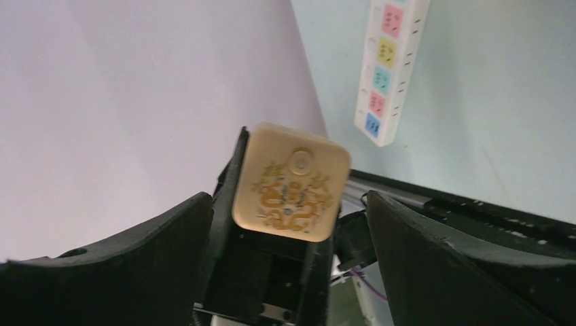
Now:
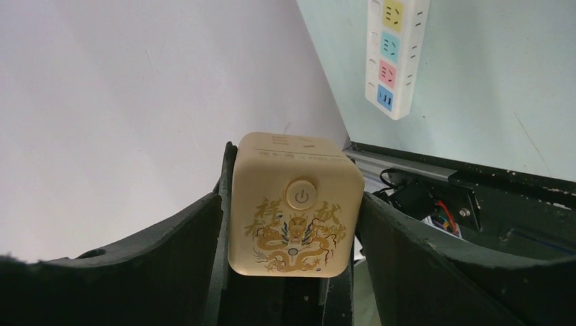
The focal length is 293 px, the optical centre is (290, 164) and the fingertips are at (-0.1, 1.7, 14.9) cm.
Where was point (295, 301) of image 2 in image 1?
[278, 284]
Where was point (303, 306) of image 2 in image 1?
[285, 290]
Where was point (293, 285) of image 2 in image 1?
[278, 269]
